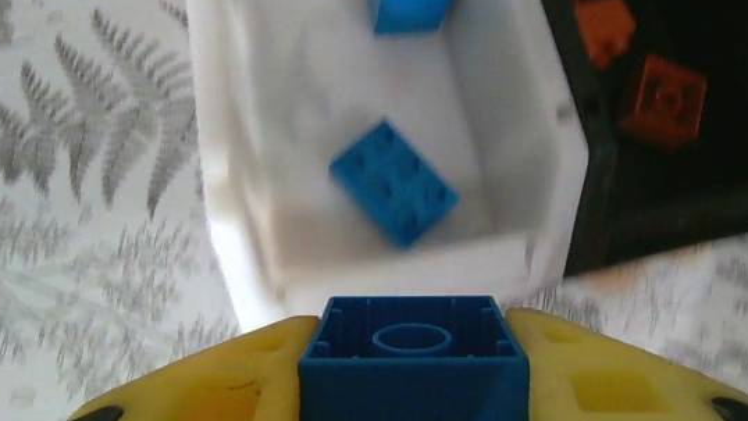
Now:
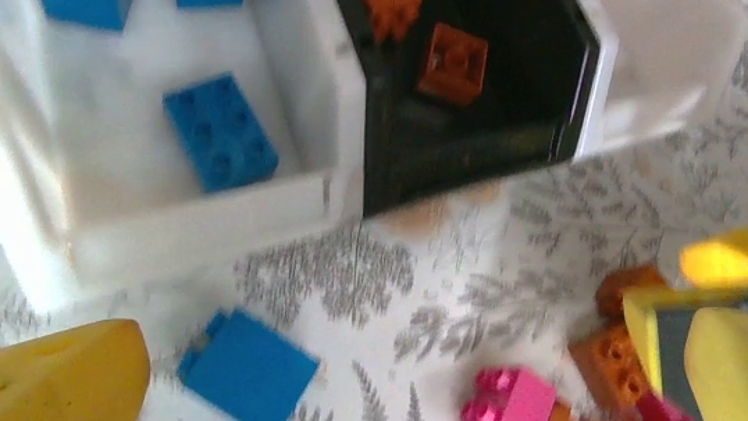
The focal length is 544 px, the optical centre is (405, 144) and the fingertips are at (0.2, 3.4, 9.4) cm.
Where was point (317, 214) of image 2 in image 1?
[519, 275]
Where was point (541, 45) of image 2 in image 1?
out of view
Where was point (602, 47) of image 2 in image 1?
out of view
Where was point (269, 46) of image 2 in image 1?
[464, 78]
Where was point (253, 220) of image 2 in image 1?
[455, 278]
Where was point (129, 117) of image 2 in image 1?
[326, 149]
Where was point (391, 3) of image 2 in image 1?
[599, 35]
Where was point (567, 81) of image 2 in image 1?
out of view
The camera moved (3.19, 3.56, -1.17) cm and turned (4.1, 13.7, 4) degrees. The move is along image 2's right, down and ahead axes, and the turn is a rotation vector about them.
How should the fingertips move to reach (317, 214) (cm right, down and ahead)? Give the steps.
In image 1: (519, 275)
Lens distortion: small
Without the rotation = (519, 275) rotated by (-4.1, -13.7, -4) degrees = (398, 310)
Parallax in y = 310 − 214 = 96 px
Pixels from centre = 310 − 144 = 166 px
Depth = (focal length × move down − pixels from centre × move ahead) / parallax = (544 × 3.56 − 166 × (-1.17)) / 96 = (1936.64 − (-194.22)) / 96 = 2130.86 / 96 = 22.2 cm
Right of the camera = (x − centre x) × depth / focal length = (317 − 405) × 22.2 / 544 = -3.6 cm
Down from the camera = (y − centre y) × depth / focal length = (214 − 144) × 22.2 / 544 = 2.9 cm
From the fingertips = (right, down, depth) − fingertips = (-3.6, 2.9, 22.2) − (0.2, 3.4, 9.4) = (-3.8, -0.5, 12.8) cm
Between the fingers? no
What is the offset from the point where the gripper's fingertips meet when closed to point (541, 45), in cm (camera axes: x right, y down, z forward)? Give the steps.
In image 1: out of view, so can't triangulate
Estimated depth ≈ 27.2 cm
Right of the camera = (x − centre x) × depth / focal length = (541 − 405) × 27.2 / 544 = 6.8 cm
Down from the camera = (y − centre y) × depth / focal length = (45 − 144) × 27.2 / 544 = -4.9 cm
From the fingertips = (right, down, depth) − fingertips = (6.8, -4.9, 27.2) − (0.2, 3.4, 9.4) = (6.6, -8.3, 17.8) cm
Between the fingers? no
